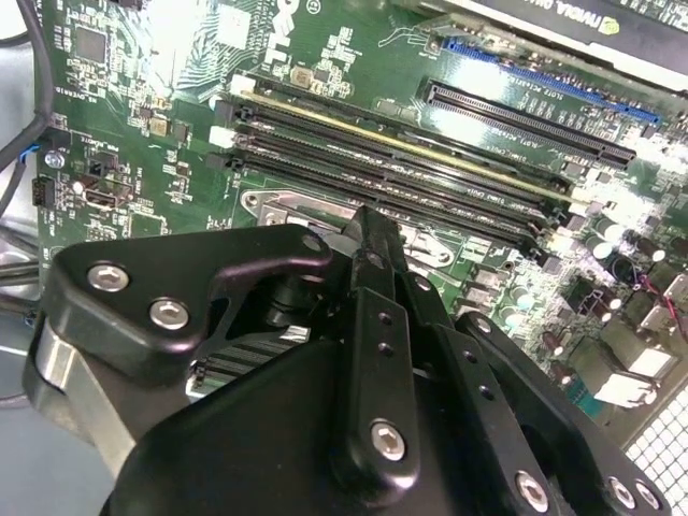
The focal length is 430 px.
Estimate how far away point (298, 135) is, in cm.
17.9
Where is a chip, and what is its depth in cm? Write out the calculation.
Position in the image: (91, 43)
Endpoints: (75, 41), (105, 49)
Span in the image = √((105 − 75)² + (49 − 41)²) = 31 px
True span ≈ 1.2 cm
Distance = focal length × true span / span in the image = 430 × 1.2 / 31 = 16.6 cm
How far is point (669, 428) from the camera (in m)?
0.196
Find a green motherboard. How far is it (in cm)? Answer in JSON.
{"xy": [527, 166], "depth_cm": 18.5}
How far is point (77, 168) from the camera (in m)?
0.190
